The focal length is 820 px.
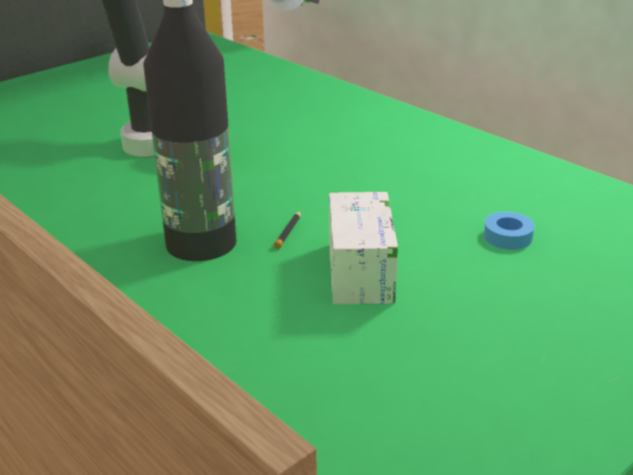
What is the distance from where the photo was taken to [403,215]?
106.4cm

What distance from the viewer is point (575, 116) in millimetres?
1376

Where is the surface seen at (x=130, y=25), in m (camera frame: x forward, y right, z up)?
(1.116, -0.255, 0.290)

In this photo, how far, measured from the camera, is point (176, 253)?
976 mm

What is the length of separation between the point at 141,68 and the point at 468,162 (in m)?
0.487

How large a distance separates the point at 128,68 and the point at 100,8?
0.501 m

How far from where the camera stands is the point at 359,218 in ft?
2.998

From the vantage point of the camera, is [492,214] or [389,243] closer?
[389,243]

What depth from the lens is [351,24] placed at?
1.690 metres

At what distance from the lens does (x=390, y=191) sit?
3.673 feet

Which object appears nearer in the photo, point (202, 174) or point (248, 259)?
point (202, 174)

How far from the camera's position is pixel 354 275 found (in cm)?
87.7

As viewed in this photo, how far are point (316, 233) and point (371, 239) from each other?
0.540 ft

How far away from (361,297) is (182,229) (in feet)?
0.744

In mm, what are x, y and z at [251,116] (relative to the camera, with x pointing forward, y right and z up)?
(1351, -108, 200)

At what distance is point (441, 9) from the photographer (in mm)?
1504

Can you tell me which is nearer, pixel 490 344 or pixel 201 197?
pixel 490 344
